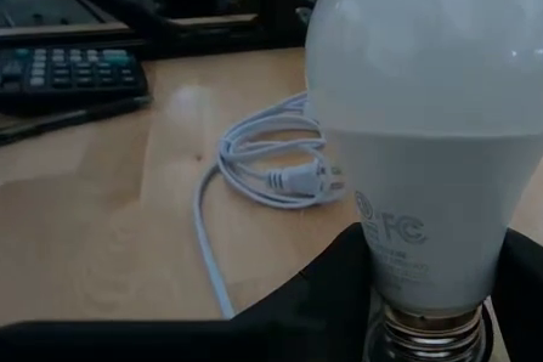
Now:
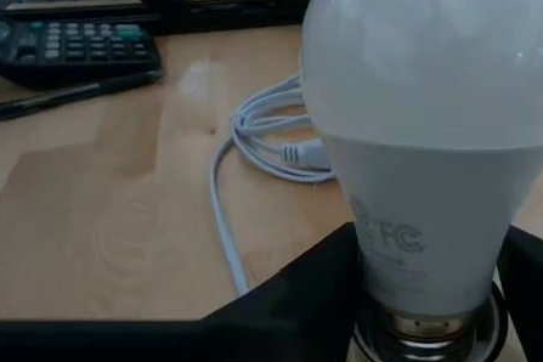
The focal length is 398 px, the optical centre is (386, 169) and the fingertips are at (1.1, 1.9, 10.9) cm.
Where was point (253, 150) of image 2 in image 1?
[238, 176]
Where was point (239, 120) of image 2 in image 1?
[225, 146]
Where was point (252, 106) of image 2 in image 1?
[238, 131]
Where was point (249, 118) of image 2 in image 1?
[235, 143]
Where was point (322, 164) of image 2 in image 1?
[307, 190]
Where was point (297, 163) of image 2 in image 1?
[281, 189]
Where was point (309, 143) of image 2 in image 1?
[294, 170]
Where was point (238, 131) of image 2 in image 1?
[223, 157]
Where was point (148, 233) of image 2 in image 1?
[132, 262]
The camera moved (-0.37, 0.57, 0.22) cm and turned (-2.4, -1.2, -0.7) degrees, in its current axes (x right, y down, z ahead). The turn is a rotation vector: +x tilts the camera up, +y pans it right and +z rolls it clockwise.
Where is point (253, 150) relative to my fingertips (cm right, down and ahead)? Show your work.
Match in image 1: (238, 176)
Lens distortion: small
Without the rotation = (238, 176) rotated by (2.4, 1.2, 0.7) degrees = (247, 158)
Shift in y = 158 - 150 = 8 px, too small to triangulate
Depth by eye ~ 27.2 cm
Right of the camera = (x - centre x) * depth / focal length = (253 - 386) * 27.2 / 398 = -9.1 cm
Down from the camera = (y - centre y) * depth / focal length = (150 - 169) * 27.2 / 398 = -1.3 cm
Offset = (right, down, depth) - fingertips = (-9.1, -1.3, 27.2) - (1.1, 1.9, 10.9) = (-10.2, -3.2, 16.3) cm
Between the fingers? no
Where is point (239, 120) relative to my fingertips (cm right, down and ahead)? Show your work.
Match in image 1: (225, 146)
Lens distortion: small
Without the rotation = (225, 146) rotated by (2.4, 1.2, 0.7) degrees = (234, 128)
Shift in y = 128 - 120 = 8 px, too small to triangulate
Depth by eye ~ 29.0 cm
Right of the camera = (x - centre x) * depth / focal length = (239 - 386) * 29.0 / 398 = -10.7 cm
Down from the camera = (y - centre y) * depth / focal length = (120 - 169) * 29.0 / 398 = -3.6 cm
Offset = (right, down, depth) - fingertips = (-10.7, -3.6, 29.0) - (1.1, 1.9, 10.9) = (-11.8, -5.5, 18.1) cm
Between the fingers? no
